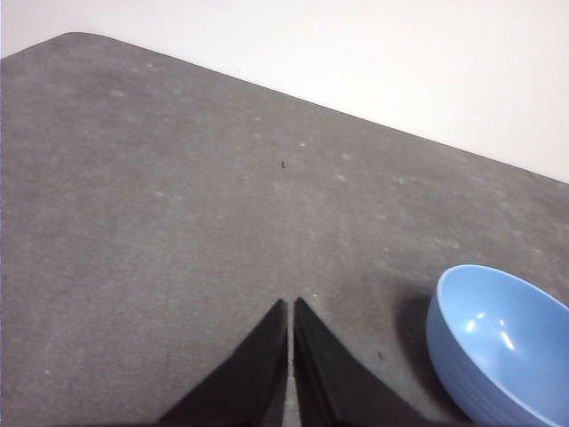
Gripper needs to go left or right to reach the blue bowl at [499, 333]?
Easy: right.
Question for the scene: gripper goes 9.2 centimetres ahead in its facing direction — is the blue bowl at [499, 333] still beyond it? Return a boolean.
True
